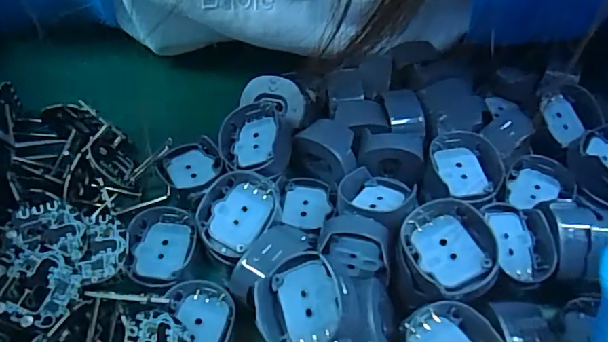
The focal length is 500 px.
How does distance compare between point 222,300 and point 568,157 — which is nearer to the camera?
point 222,300

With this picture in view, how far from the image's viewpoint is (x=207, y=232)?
0.547 ft

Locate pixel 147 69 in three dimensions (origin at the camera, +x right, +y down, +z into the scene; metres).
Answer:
(-0.078, -0.051, 0.248)

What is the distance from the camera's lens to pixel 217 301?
16.1cm

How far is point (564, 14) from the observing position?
0.193 metres

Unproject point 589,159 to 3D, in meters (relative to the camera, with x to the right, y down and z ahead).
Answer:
(0.104, -0.004, 0.180)

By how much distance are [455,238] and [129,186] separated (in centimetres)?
12.1

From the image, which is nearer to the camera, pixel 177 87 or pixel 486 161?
pixel 486 161

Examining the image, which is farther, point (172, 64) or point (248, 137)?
point (172, 64)

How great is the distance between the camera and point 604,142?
0.190m

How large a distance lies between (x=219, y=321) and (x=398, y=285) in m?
0.058

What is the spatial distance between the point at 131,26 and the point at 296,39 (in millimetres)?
76

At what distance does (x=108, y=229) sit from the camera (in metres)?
0.158

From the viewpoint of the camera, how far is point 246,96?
207mm

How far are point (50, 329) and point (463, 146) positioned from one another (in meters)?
0.149

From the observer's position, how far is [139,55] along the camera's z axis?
24.6 cm

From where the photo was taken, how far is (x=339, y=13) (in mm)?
208

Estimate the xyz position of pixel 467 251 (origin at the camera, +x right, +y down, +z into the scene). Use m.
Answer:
(0.048, 0.024, 0.145)

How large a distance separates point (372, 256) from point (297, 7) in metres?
0.113

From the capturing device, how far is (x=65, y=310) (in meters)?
0.141

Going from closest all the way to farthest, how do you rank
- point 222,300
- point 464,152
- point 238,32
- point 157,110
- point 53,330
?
point 53,330 < point 222,300 < point 464,152 < point 238,32 < point 157,110

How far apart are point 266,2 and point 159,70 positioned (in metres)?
0.073

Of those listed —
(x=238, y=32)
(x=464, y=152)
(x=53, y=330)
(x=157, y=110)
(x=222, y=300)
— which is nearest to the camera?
(x=53, y=330)
